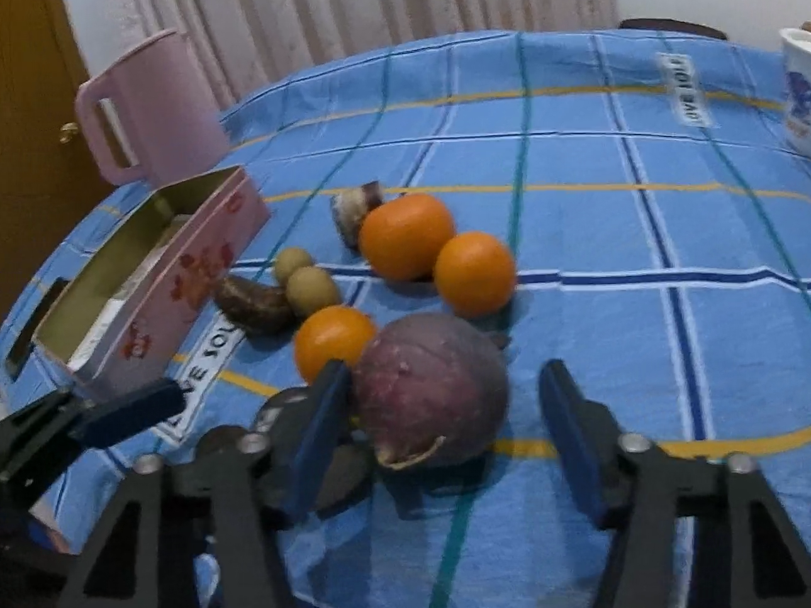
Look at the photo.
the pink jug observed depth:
349 millimetres
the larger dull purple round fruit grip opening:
43 millimetres
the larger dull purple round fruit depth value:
94 millimetres
